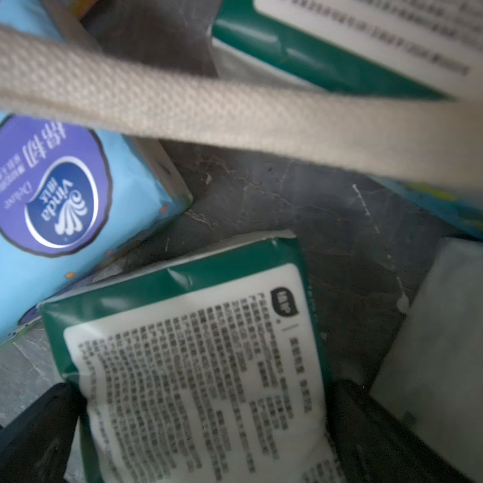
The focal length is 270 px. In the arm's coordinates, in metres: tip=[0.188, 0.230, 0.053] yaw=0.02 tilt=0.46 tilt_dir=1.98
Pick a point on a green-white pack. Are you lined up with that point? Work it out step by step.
Green-white pack: at (201, 355)
Going straight down, the gripper lands at: (205, 394)
Offset right in the picture ≈ 0.000 m
Offset up in the picture ≈ 0.017 m
Picture right, in the arm's axes = (cos(yaw), sin(yaw)) = (cos(0.02), sin(0.02)) = (1.000, 0.020)
Picture up, in the arm's axes = (-sin(yaw), cos(yaw)) = (-0.020, 1.000)
Move = offset right × picture right + offset up × picture up = 0.000 × (1.000, 0.020) + 0.017 × (-0.020, 1.000) = (0.000, 0.017) m
Target = tip + move = (0.188, 0.230) + (0.000, 0.017) = (0.188, 0.247) m
Length of the move = √(0.000² + 0.017²) = 0.017 m
Lined up (within 0.02 m)? 0.017 < 0.02, so yes
